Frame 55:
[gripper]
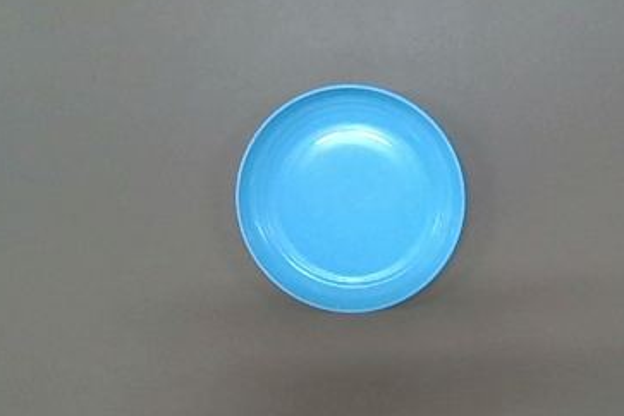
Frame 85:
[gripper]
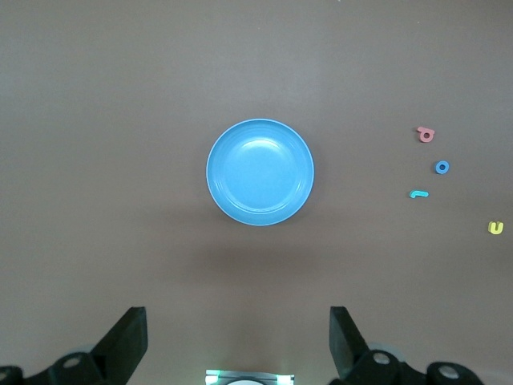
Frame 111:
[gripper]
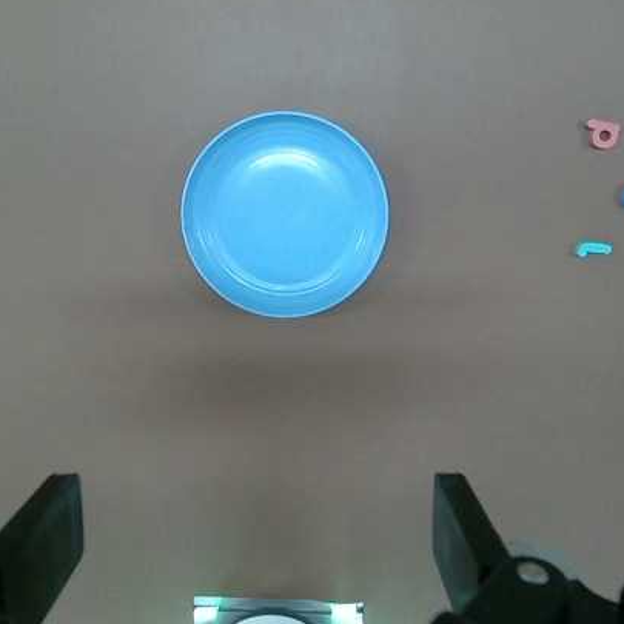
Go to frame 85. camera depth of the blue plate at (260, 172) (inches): 23.2
